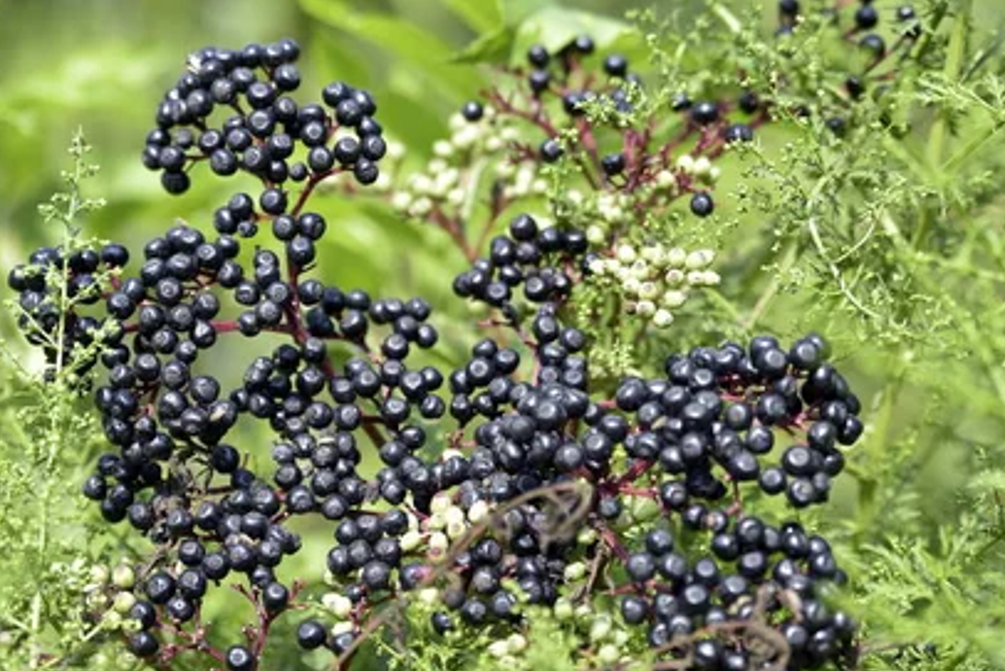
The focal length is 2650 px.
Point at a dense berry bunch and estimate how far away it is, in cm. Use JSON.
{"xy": [434, 419], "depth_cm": 58.9}
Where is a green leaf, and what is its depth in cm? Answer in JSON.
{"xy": [392, 38], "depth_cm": 73.2}
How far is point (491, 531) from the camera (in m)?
0.541
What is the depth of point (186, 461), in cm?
57.8
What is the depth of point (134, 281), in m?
0.572
